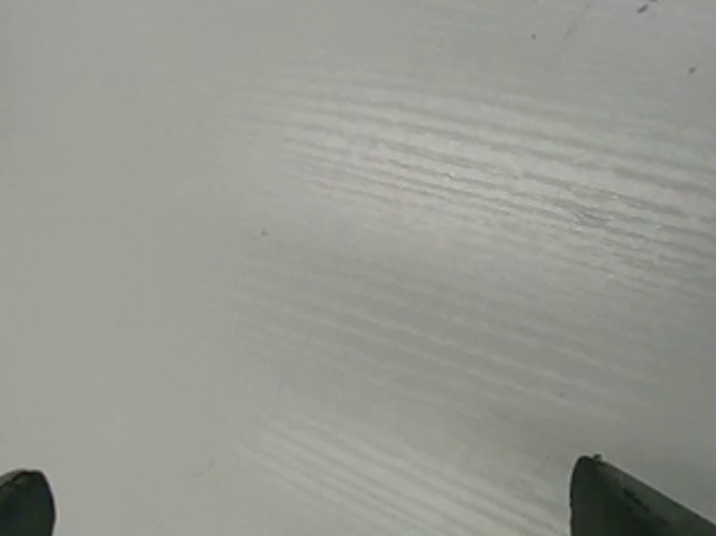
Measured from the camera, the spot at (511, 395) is 0.234 metres away.
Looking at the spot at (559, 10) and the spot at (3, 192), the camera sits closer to the spot at (559, 10).
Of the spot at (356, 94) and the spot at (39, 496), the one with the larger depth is the spot at (356, 94).
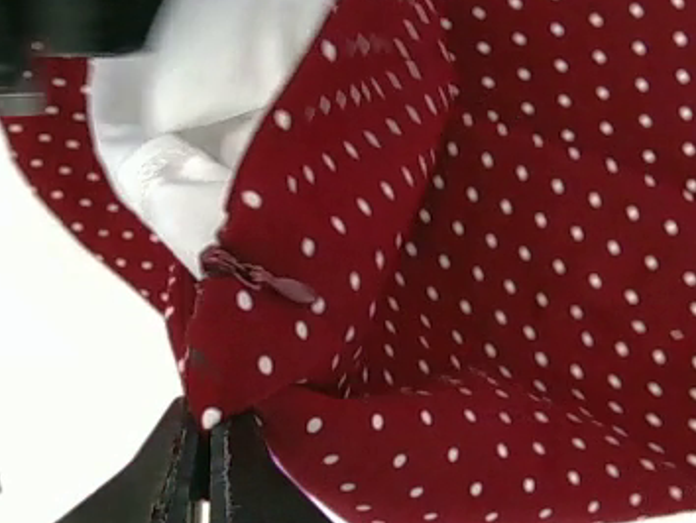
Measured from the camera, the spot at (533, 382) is 0.267 metres away.
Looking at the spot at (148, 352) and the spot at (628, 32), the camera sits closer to the spot at (628, 32).
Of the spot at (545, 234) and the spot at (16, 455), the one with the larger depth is the spot at (16, 455).
